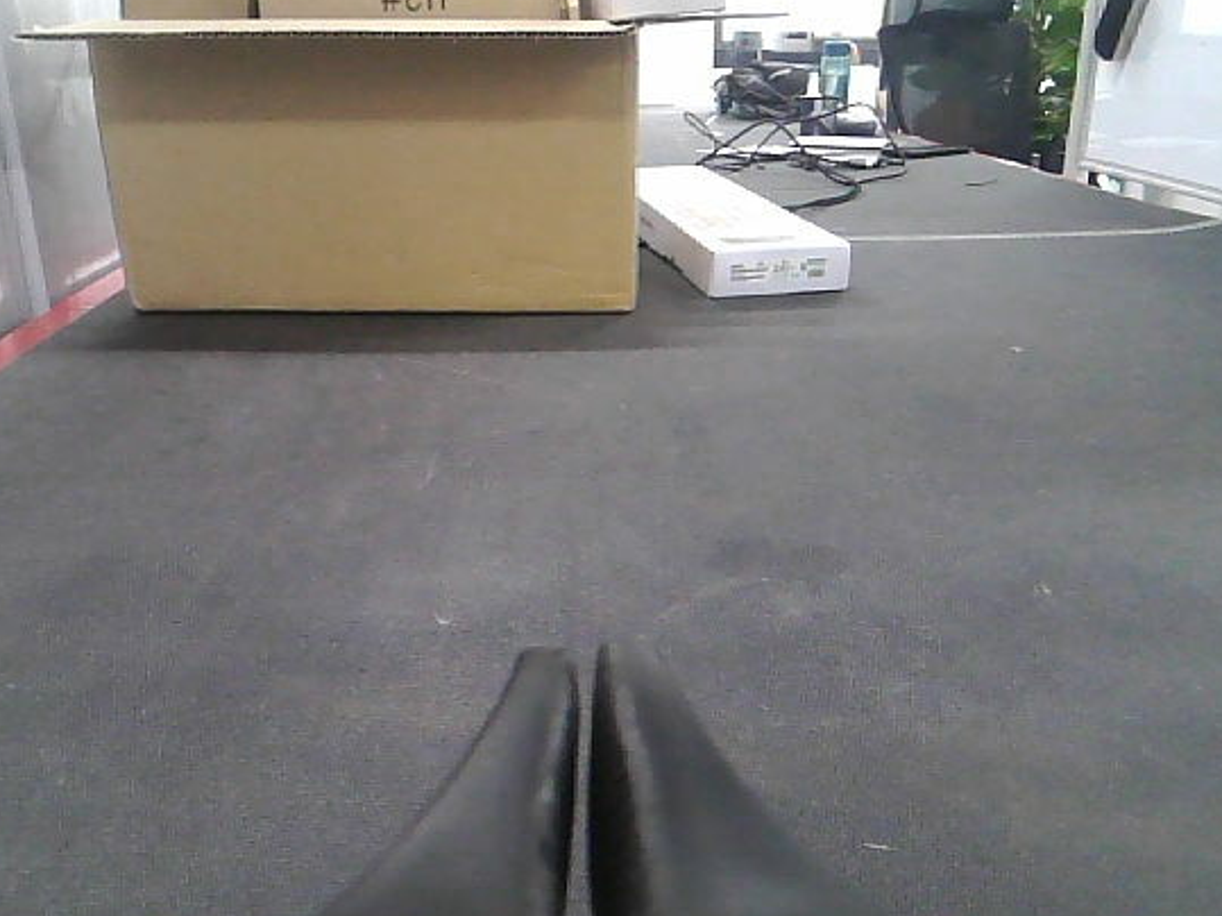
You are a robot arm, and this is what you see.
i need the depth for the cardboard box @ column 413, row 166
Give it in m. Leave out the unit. 0.94
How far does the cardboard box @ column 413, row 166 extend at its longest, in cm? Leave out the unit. 44
